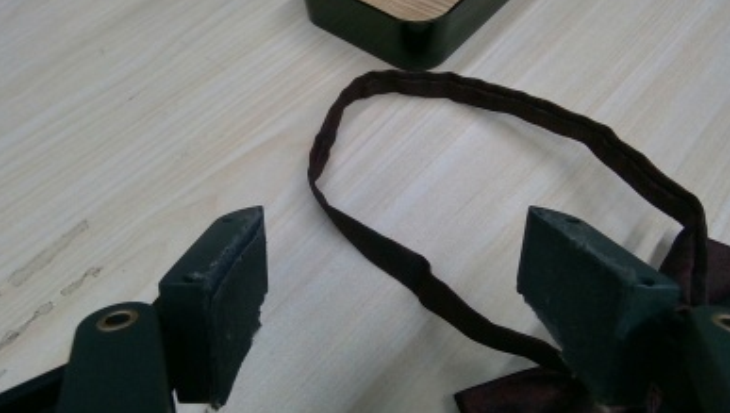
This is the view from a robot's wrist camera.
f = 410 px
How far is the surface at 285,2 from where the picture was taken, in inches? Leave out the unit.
10.0
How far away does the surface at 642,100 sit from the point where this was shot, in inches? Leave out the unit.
7.7
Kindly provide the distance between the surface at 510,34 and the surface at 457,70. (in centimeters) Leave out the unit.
4.0
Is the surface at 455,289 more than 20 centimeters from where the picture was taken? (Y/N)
N
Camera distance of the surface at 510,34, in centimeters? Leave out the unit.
22.4
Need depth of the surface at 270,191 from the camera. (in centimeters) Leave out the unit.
18.7
